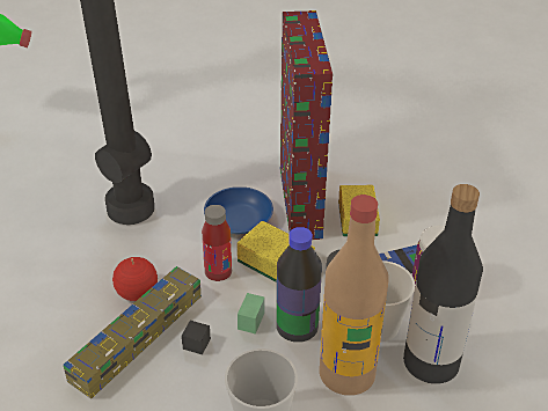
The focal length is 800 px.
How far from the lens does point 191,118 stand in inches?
60.82

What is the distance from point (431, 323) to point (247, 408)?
0.25m

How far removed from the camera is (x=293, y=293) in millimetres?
1068

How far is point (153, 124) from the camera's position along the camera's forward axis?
1.53 metres

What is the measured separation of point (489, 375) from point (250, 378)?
1.064ft

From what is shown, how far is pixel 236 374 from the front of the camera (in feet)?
3.32

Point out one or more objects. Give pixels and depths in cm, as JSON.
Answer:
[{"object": "cube", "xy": [196, 337], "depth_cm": 109.8}, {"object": "block", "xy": [250, 313], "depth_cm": 112.8}]

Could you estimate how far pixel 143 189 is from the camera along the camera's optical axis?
132.8 centimetres

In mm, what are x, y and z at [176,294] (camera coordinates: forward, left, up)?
(1146, 139, -127)

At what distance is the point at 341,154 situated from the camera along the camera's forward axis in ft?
4.79

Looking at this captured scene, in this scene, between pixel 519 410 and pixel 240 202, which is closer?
pixel 519 410

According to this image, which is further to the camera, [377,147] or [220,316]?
[377,147]

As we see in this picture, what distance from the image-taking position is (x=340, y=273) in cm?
94.5

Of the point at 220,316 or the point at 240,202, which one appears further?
the point at 240,202

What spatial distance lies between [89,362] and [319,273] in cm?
32.3

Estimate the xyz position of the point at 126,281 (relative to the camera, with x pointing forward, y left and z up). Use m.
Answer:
(1.148, 0.211, -0.109)

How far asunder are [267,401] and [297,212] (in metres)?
0.32

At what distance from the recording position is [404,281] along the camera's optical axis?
112.0 centimetres
